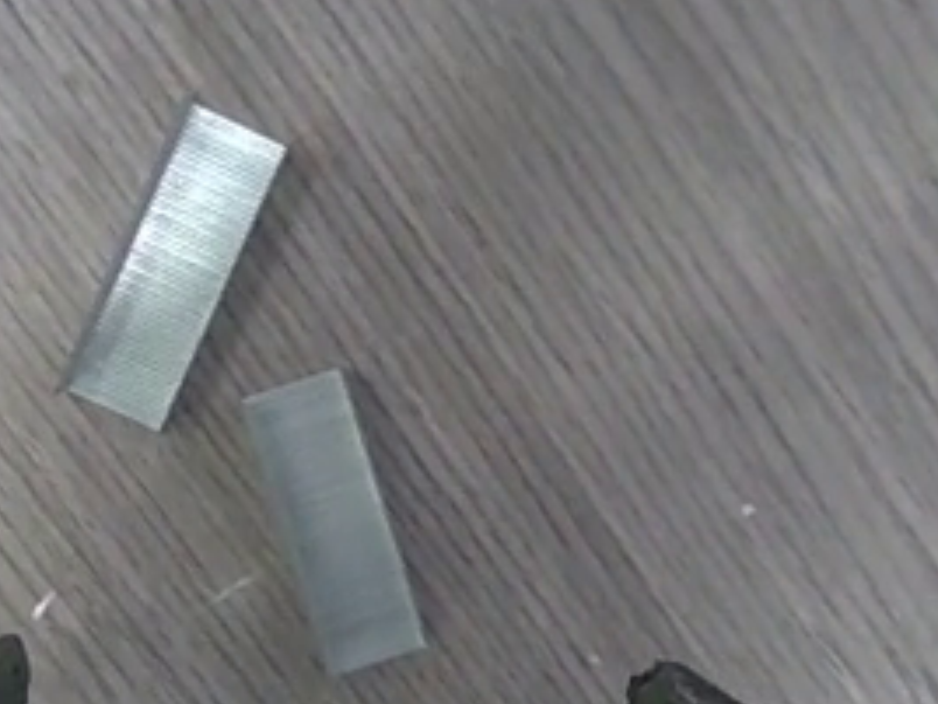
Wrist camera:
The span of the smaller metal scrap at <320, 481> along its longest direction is four centimetres.
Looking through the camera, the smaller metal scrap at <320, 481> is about sixteen centimetres away.
